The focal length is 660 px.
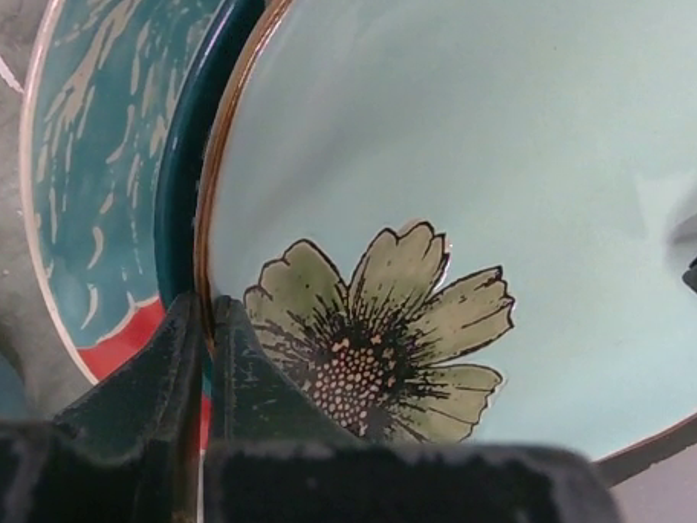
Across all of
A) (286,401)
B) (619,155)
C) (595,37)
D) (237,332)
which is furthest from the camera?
(619,155)

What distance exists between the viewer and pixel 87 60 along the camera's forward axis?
0.121 meters

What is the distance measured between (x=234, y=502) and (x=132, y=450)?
38 millimetres

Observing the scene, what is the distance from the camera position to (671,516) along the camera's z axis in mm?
420

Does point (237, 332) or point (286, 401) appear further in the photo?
point (237, 332)

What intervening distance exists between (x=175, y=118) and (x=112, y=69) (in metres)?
0.017

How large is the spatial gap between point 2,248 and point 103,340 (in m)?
0.044

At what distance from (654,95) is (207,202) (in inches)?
4.53

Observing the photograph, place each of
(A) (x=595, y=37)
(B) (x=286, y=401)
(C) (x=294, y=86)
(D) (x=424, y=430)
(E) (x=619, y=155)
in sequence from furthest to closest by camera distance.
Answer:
(D) (x=424, y=430), (E) (x=619, y=155), (A) (x=595, y=37), (C) (x=294, y=86), (B) (x=286, y=401)

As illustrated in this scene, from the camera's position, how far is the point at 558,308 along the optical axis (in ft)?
0.677

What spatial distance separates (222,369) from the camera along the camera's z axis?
0.320ft

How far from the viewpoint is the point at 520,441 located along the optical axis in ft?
0.748

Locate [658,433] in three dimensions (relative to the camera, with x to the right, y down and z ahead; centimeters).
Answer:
(10.1, 5.7, 24.0)

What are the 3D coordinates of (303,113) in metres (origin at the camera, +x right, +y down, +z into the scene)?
(-0.010, -0.031, 0.140)

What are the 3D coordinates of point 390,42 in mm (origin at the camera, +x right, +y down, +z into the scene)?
(8, -46, 141)

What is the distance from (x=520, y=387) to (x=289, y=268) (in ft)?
0.313

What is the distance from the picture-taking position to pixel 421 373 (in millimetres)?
198

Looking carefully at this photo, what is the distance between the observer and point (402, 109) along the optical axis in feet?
0.501

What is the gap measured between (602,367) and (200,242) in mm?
141

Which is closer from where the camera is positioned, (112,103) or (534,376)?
(112,103)

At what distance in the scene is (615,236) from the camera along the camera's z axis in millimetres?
198

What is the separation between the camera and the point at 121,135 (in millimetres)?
134

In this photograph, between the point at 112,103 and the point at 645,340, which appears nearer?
the point at 112,103
